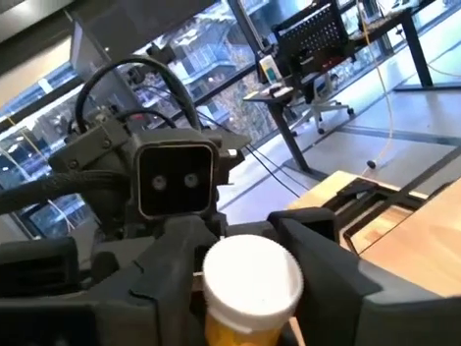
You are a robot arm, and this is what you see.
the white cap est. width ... 0.025 m
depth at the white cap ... 0.081 m
